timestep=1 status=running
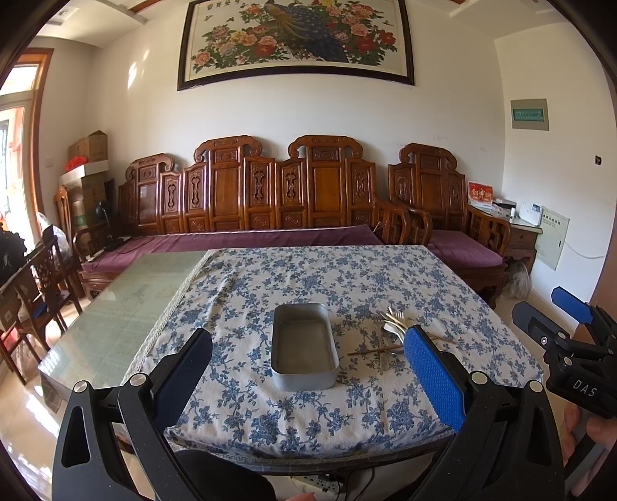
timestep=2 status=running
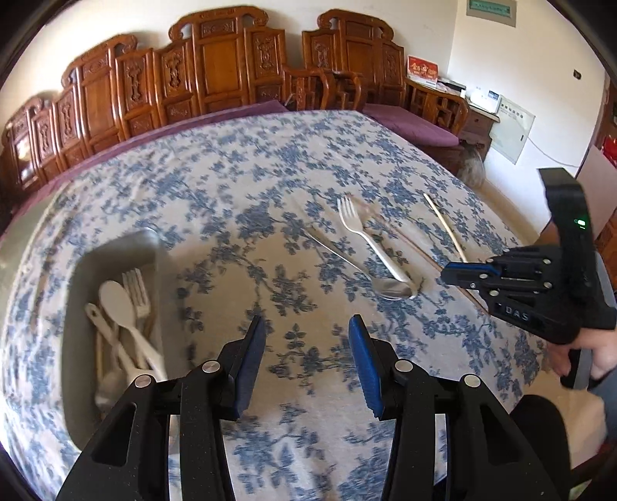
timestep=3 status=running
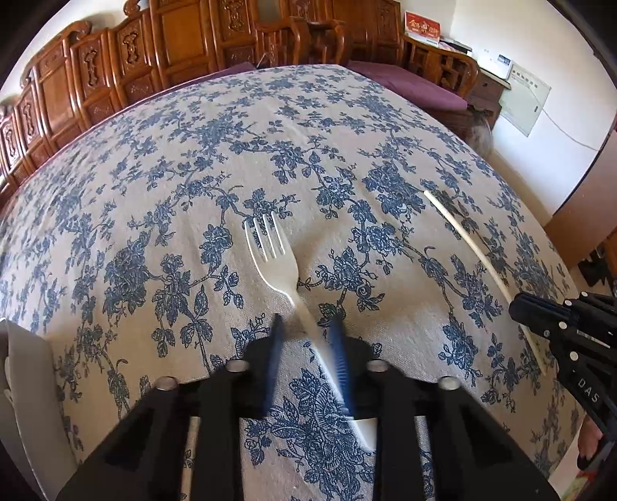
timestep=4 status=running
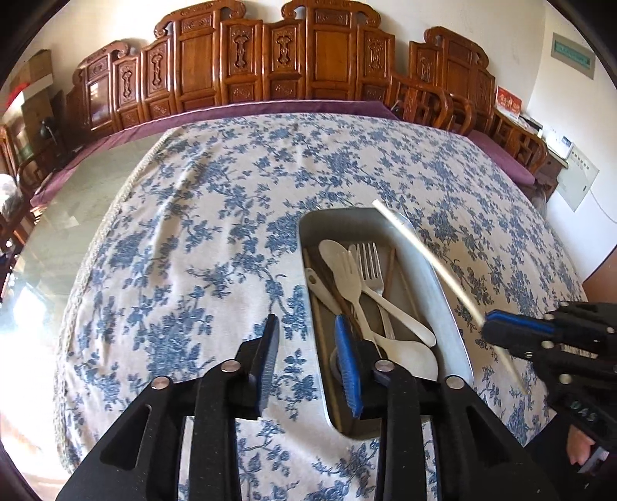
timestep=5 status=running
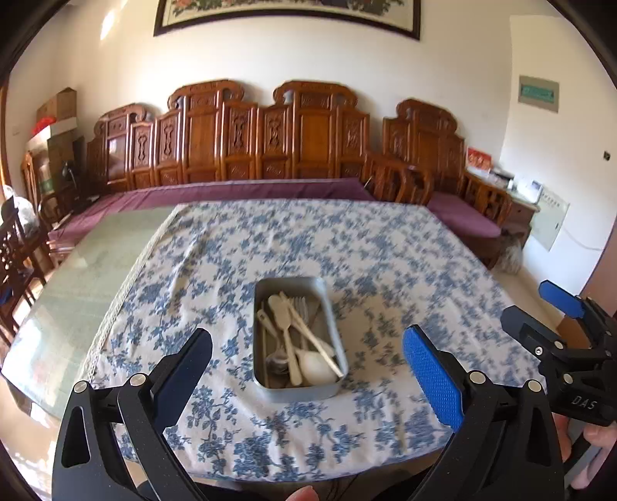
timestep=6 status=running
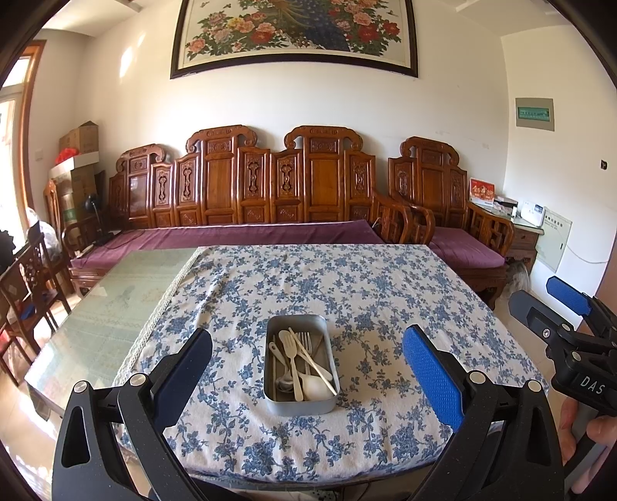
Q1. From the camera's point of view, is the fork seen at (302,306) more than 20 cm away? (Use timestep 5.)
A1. Yes

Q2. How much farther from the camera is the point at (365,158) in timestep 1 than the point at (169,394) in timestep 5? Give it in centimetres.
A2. 150.9 cm

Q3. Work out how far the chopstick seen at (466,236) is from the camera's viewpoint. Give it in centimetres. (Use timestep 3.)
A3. ~16.7 cm

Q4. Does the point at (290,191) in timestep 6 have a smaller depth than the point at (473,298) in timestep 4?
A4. No

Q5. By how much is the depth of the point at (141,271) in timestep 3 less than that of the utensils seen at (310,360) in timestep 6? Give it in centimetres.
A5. 27.9 cm

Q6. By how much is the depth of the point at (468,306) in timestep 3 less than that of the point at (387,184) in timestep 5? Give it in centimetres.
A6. 97.0 cm

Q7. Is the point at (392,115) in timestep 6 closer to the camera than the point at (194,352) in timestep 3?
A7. No

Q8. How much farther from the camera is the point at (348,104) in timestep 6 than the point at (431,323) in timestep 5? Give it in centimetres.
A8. 92.9 cm

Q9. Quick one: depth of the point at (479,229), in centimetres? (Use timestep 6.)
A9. ~137.7 cm

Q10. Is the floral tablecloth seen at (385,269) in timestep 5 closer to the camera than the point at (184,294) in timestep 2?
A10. No

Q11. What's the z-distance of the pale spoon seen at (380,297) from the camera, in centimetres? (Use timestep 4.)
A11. ~22.5 cm

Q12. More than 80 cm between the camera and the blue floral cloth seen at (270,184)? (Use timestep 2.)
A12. No

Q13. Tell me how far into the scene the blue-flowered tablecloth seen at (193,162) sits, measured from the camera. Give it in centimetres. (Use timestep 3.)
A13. ~20.5 cm

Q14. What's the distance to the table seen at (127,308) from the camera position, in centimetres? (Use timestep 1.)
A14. ~58.5 cm

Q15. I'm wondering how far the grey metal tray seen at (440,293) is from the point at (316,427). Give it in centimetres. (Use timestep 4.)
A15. ~15.9 cm

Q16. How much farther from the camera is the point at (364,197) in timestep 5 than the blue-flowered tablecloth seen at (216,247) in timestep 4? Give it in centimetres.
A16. 92.3 cm

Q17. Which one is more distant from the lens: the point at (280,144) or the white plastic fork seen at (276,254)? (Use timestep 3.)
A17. The point at (280,144)

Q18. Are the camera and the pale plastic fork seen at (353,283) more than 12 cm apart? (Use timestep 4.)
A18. Yes

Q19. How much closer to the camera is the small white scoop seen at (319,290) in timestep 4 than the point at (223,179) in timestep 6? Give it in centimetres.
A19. 123.0 cm

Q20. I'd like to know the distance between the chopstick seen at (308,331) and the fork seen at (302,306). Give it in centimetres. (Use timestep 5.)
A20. ~6.1 cm

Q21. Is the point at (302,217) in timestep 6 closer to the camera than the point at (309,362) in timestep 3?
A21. No

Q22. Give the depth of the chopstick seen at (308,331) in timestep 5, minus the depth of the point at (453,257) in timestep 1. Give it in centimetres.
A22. -75.6 cm

